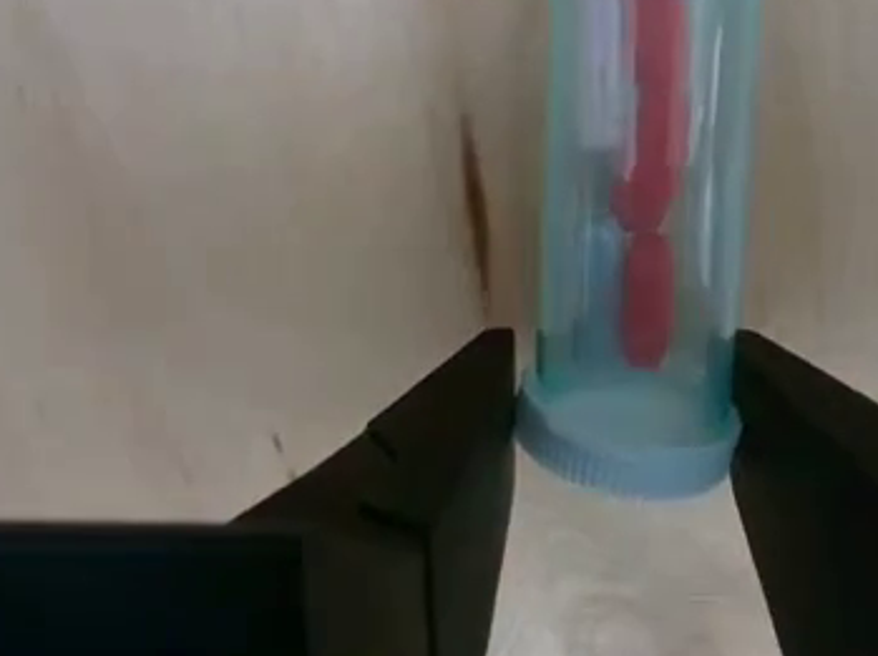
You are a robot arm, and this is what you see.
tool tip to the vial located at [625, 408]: 13 millimeters
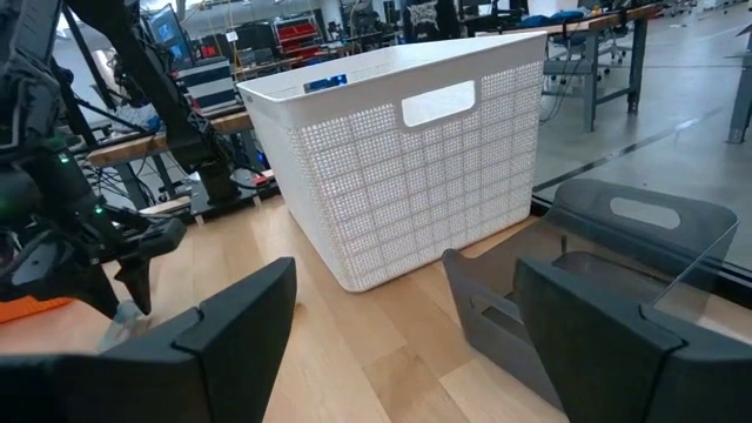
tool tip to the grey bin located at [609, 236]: 368 millimeters
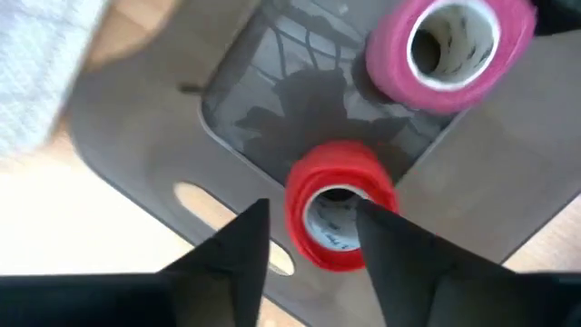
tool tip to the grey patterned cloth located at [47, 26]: 144 millimeters
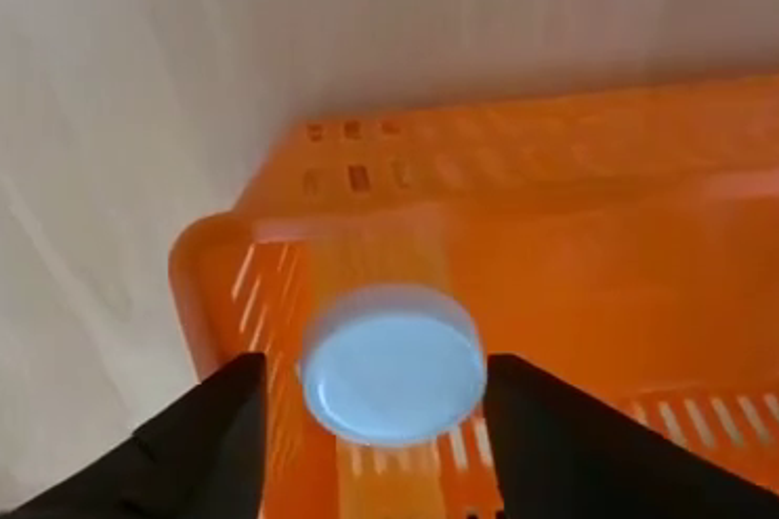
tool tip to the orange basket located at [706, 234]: 98 millimeters
